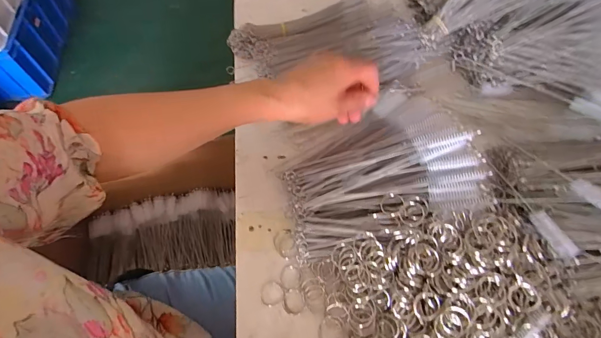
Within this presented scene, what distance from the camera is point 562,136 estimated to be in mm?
420

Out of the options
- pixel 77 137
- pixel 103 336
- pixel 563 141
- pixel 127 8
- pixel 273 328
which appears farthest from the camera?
pixel 127 8

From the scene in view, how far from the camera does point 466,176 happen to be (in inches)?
14.47

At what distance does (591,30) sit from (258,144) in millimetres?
415

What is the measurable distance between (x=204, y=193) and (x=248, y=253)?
0.59 m

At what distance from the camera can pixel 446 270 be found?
1.112 ft

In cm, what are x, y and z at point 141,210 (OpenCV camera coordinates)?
(-42.6, 11.2, 93.0)

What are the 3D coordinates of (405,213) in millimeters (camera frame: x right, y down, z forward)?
(110, 47, 363)

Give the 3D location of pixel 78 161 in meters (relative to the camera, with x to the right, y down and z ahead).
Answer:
(-0.205, -0.007, 0.321)

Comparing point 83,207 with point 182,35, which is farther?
point 182,35

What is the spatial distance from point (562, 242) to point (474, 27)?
0.921 ft

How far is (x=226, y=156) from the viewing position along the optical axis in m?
0.82

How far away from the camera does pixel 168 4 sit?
157.8cm

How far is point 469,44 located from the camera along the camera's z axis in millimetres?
462

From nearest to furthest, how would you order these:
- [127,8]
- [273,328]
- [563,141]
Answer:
[273,328]
[563,141]
[127,8]

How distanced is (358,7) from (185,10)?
4.464 feet

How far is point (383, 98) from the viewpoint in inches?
17.87

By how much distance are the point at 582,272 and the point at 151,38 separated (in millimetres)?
1786

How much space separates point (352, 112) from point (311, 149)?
0.259ft

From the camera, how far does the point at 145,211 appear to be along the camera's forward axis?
93.0 cm

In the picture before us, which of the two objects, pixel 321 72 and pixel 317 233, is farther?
pixel 317 233

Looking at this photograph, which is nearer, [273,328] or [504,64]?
[273,328]

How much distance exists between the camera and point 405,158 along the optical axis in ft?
1.25
